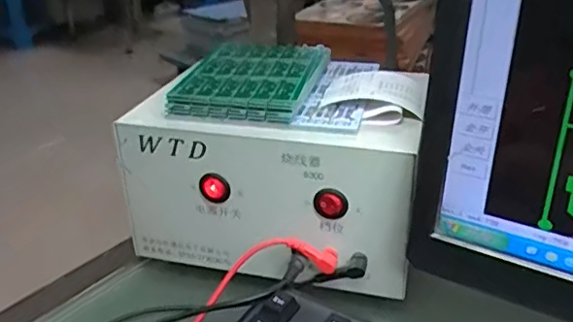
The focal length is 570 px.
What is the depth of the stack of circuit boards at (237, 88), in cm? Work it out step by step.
Edges: (166, 111), (329, 50)
Physical size ≈ 13.0 cm
Apparent size = sqrt((329 - 166)^2 + (111 - 50)^2) = 174 px
Distance from the camera = focal length * physical size / apparent size = 570 * 13.0 / 174 = 42.6 cm
